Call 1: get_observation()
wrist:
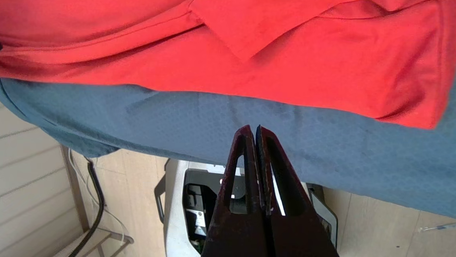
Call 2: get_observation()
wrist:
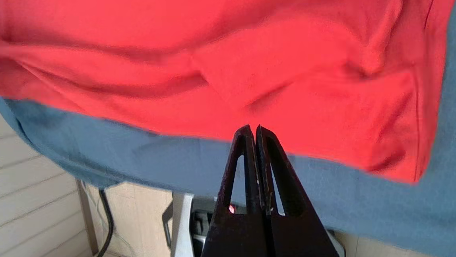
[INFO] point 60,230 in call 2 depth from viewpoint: 136.0 cm
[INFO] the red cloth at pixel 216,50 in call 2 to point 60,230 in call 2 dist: 156.5 cm
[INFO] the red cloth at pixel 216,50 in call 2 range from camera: 22.9 cm
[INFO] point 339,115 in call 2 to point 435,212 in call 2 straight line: 12.4 cm
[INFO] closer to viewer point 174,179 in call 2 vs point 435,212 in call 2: point 435,212 in call 2
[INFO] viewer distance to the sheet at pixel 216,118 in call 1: 28.9 cm
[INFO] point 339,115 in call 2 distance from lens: 21.0 cm
